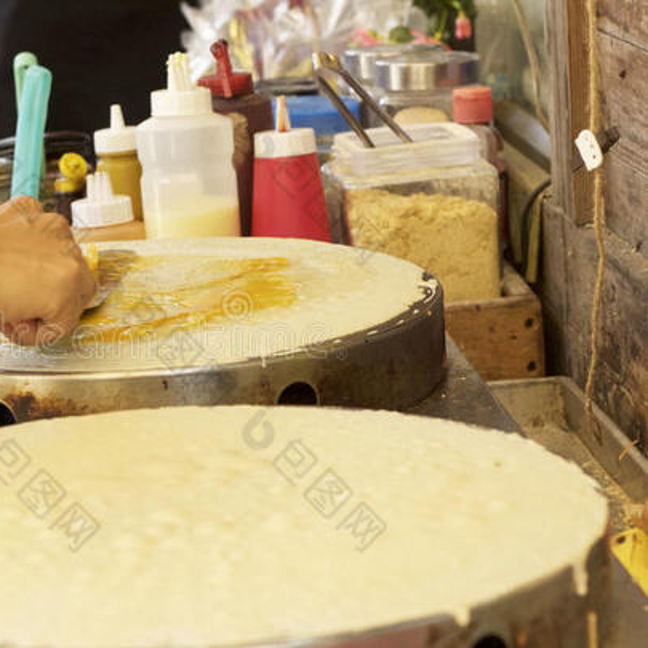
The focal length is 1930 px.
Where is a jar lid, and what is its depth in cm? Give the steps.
Location: (426, 71)
Opposite edges: (376, 74), (477, 66)
Size in pixels = √((477 − 376)² + (74 − 66)²) = 101 px
Physical size ≈ 9.8 cm
Distance from the camera = focal length × physical size ÷ size in pixels = 1930 × 9.8 ÷ 101 = 187.3 cm
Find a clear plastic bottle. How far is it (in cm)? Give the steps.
Location: (186, 162)
Opposite edges: (173, 55), (196, 236)
Size in pixels = √((196 − 173)² + (236 − 55)²) = 182 px
Physical size ≈ 14.7 cm
Distance from the camera = focal length × physical size ÷ size in pixels = 1930 × 14.7 ÷ 182 = 155.9 cm
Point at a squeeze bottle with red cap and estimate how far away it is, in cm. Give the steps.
Location: (242, 119)
Opposite edges: (226, 40), (250, 234)
Size in pixels = √((250 − 226)² + (234 − 40)²) = 195 px
Physical size ≈ 16.8 cm
Distance from the camera = focal length × physical size ÷ size in pixels = 1930 × 16.8 ÷ 195 = 166.3 cm
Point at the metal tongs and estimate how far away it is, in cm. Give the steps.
Location: (364, 95)
Opposite edges: (312, 53), (405, 143)
Size in pixels = √((405 − 312)² + (143 − 53)²) = 129 px
Physical size ≈ 10.5 cm
Distance from the camera = focal length × physical size ÷ size in pixels = 1930 × 10.5 ÷ 129 = 157.1 cm
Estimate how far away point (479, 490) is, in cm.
101.3
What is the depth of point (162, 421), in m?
1.11
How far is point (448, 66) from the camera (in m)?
1.87
